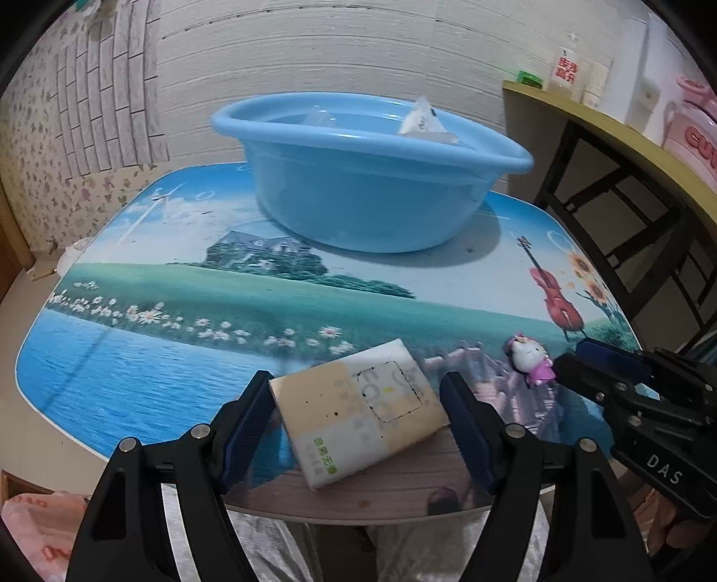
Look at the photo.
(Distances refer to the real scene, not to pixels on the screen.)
- Calculate the distance from the spot at pixel (386,514) to the spot at pixel (308,358).
- 85 millimetres
- Quick one: depth of the spot at pixel (308,358)?
- 137 millimetres
- Less than 70 millimetres between the lens and the spot at pixel (311,304)? Return a boolean.
- false
- How far away from the viewer does the spot at pixel (386,514) sit?
- 89 millimetres
